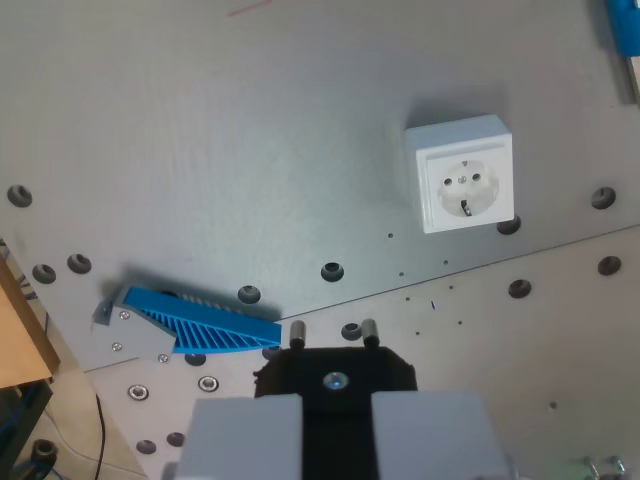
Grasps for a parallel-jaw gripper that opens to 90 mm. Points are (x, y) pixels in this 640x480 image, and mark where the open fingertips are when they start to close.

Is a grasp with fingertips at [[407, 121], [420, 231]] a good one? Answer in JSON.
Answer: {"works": true}

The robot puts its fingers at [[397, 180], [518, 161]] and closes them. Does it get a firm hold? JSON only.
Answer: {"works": true}

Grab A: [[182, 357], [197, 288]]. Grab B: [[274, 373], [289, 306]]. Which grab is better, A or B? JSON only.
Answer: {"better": "A", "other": "off_balance"}

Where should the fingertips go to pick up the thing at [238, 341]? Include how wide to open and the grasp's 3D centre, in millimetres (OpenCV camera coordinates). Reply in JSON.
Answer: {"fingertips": [[178, 281], [179, 355]], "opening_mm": 70, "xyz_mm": [-118, 57, 478]}

